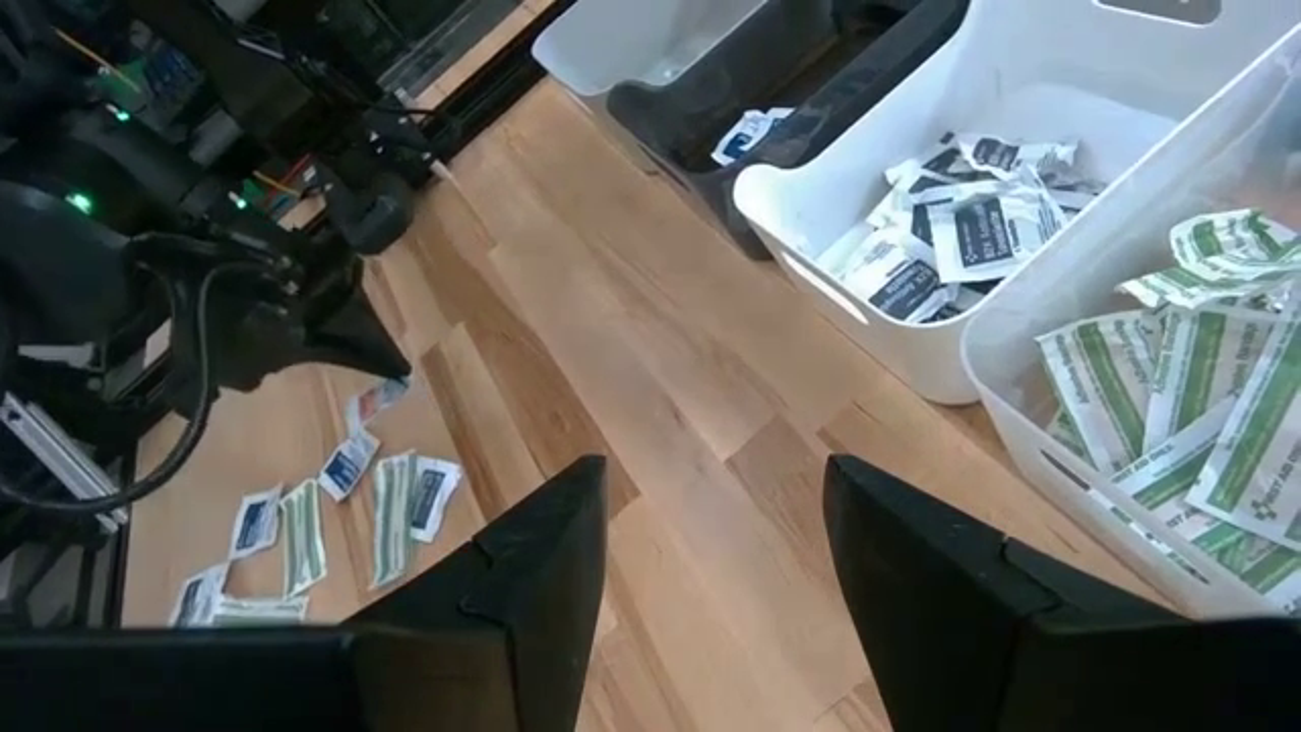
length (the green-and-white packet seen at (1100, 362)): 2.0 inches
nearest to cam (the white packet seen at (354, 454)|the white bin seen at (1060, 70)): The white bin
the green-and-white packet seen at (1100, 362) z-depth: 9.3 inches
